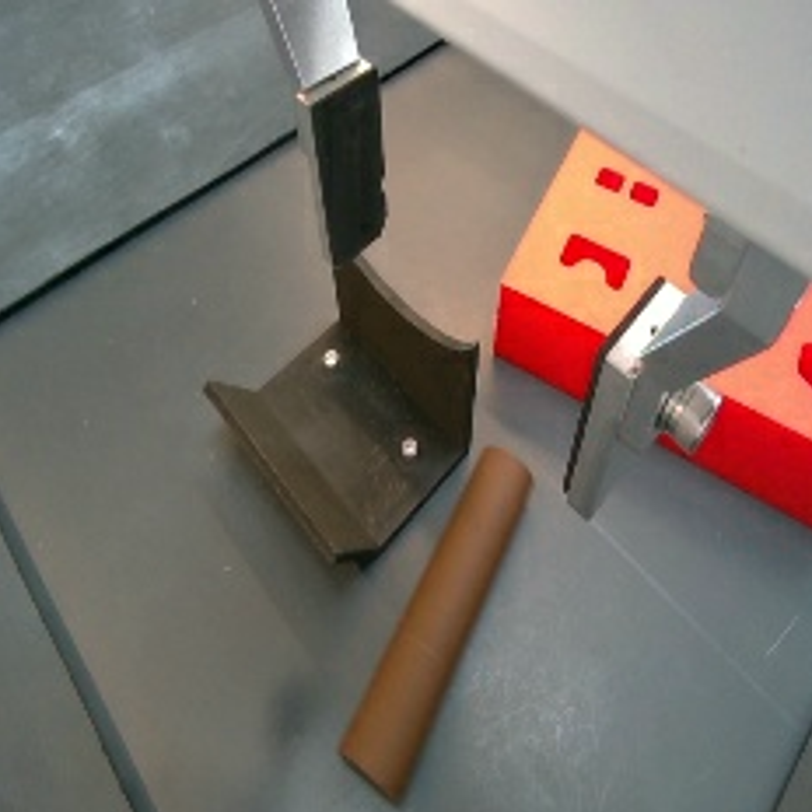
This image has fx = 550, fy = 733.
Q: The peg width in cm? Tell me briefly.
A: The peg: about 3 cm.
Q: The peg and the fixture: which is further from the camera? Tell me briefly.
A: That would be the fixture.
